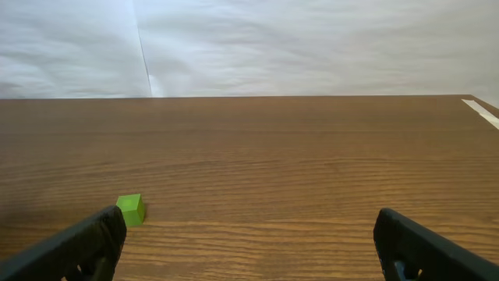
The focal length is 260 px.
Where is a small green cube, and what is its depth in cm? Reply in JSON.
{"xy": [130, 204], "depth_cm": 29.9}
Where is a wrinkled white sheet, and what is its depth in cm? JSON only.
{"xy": [72, 57], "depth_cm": 57.4}
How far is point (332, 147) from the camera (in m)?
0.440
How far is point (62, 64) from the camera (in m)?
0.583
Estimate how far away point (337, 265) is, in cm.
26.1
